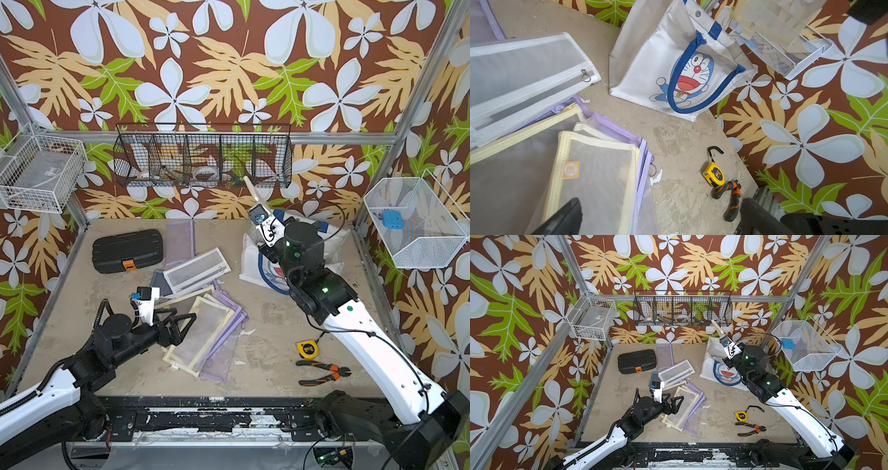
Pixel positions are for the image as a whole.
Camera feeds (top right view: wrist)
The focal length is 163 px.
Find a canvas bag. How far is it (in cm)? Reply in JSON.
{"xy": [651, 73], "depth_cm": 36.8}
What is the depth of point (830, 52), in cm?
50.6
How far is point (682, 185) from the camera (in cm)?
36.8
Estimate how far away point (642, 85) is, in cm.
39.0
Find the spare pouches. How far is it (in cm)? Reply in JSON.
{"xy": [594, 173], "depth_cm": 22.2}
